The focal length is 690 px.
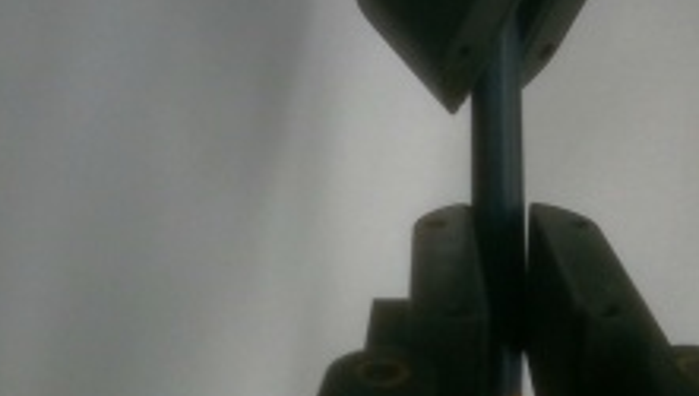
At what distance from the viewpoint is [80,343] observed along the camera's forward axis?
16.3 centimetres

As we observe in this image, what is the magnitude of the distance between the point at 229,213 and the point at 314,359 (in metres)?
0.042

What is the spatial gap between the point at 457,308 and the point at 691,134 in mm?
155

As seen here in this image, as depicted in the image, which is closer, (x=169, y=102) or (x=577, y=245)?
(x=577, y=245)

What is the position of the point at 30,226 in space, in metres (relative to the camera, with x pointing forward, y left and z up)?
(0.160, 0.069, -0.006)

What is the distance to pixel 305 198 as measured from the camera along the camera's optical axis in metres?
0.172

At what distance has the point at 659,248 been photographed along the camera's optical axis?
19.6 centimetres

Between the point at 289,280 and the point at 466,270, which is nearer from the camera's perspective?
the point at 466,270

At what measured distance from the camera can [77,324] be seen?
0.163m

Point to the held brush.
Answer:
[498,134]

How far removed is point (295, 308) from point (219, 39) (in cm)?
6.7

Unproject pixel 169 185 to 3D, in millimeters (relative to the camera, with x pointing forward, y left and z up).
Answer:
(166, 41, 3)

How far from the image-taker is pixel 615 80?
19.1 centimetres

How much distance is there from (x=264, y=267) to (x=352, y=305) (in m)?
0.024

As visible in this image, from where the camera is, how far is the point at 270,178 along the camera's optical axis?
0.170 metres

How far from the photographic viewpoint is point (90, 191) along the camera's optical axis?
16.2cm

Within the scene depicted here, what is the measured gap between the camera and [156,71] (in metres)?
0.164
